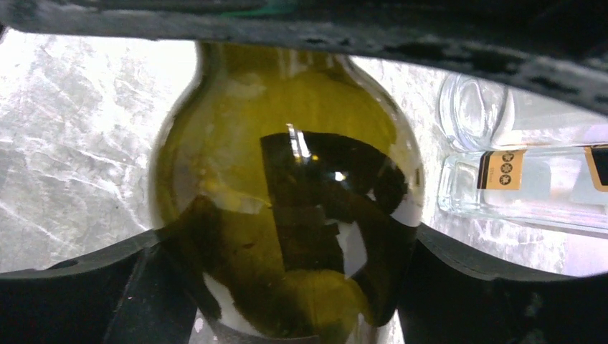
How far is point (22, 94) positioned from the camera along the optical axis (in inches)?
5.84

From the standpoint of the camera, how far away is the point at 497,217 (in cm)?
28.0

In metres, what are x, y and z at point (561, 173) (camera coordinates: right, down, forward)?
(0.194, 0.002, 0.236)

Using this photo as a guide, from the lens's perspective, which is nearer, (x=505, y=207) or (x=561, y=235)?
(x=505, y=207)

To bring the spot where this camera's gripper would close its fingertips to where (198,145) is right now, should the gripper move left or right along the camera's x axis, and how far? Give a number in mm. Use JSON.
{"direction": "left", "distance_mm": 19}

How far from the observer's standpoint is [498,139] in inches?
14.22

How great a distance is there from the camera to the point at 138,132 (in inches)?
6.88

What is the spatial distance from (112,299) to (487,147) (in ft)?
1.312

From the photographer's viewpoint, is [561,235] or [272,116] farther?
[561,235]

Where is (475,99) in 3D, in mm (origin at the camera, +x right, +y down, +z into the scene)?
(192, -83, 360)

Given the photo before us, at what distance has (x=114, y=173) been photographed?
0.553 ft

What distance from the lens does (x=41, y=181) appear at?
0.152m

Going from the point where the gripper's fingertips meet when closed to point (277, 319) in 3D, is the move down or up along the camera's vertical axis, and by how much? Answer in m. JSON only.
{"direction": "down", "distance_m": 0.019}

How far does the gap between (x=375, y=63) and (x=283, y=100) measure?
23.3 centimetres

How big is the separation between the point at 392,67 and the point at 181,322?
264 mm

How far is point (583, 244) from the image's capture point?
0.499 metres

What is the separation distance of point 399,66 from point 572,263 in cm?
47.5

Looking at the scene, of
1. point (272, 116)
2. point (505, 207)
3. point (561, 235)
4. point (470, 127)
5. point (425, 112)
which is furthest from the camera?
point (561, 235)

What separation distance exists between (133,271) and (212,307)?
2.3 cm

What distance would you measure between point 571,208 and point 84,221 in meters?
0.318

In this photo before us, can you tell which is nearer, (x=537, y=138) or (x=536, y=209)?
(x=536, y=209)

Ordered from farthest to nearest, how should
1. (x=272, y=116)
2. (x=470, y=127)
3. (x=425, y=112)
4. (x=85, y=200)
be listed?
(x=470, y=127)
(x=425, y=112)
(x=85, y=200)
(x=272, y=116)

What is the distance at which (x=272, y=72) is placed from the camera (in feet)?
0.213

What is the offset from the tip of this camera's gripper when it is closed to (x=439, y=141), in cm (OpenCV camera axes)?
(14.1, -4.9, 17.6)

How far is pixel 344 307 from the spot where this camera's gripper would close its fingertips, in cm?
7.4

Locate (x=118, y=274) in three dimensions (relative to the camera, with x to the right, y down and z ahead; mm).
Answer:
(-42, 23, 68)

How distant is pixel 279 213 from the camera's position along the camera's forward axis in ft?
0.224
